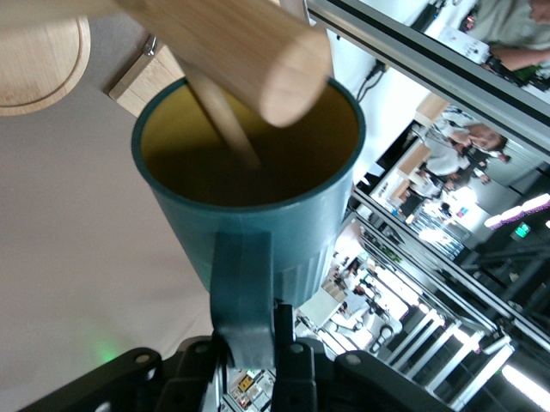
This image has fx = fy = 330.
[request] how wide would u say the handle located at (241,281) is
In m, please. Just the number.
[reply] 0.018
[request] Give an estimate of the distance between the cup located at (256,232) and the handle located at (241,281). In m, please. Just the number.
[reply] 0.015
